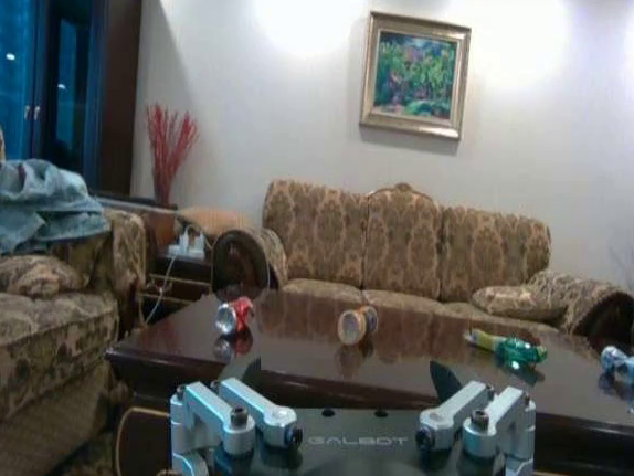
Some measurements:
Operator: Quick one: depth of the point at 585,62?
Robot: 273 cm
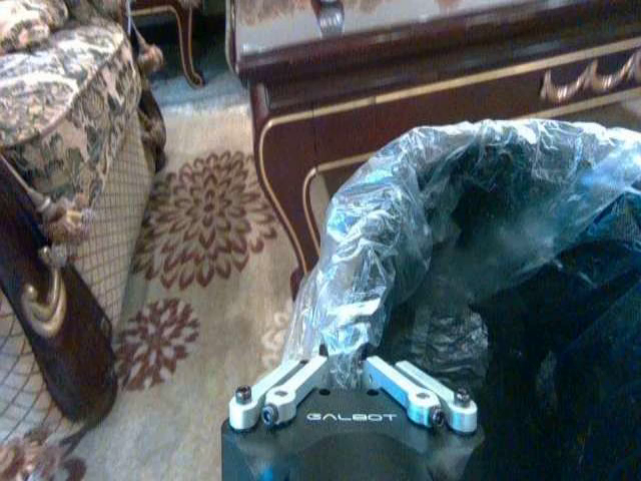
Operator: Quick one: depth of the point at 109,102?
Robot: 76 cm
